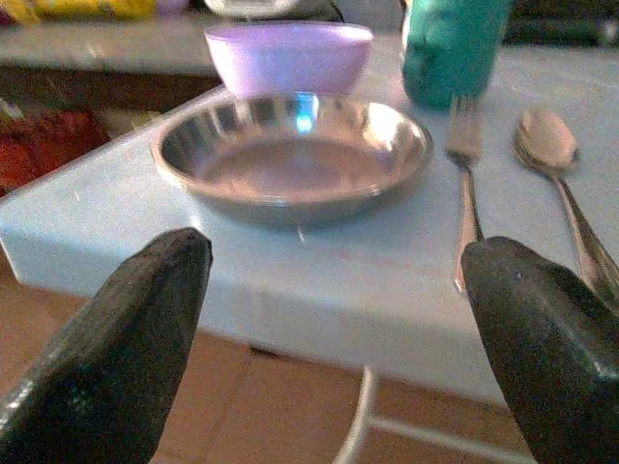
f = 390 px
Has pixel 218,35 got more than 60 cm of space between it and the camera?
No
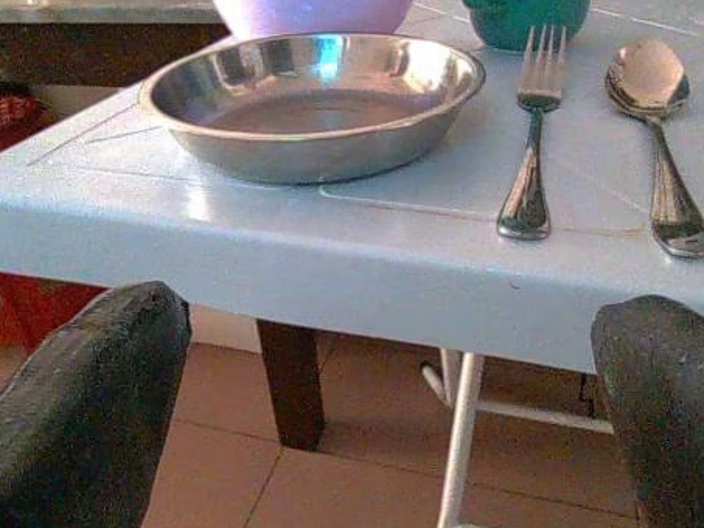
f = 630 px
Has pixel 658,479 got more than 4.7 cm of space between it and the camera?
Yes
